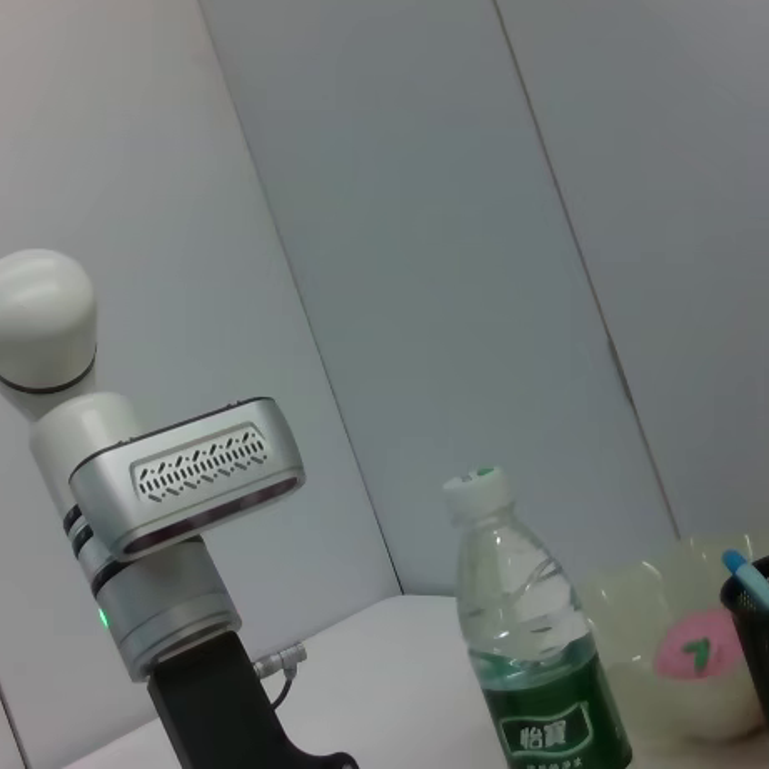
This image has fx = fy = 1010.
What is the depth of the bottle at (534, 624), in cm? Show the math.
True size ≈ 5.7 cm
Edges: (467, 647), (581, 609)
Apparent size = √((581 − 467)² + (647 − 609)²) = 120 px
Distance = focal length × true size / apparent size = 1010 × 5.7 / 120 = 48.0 cm
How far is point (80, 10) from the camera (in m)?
0.978
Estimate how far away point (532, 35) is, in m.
0.701
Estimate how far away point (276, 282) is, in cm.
104.0
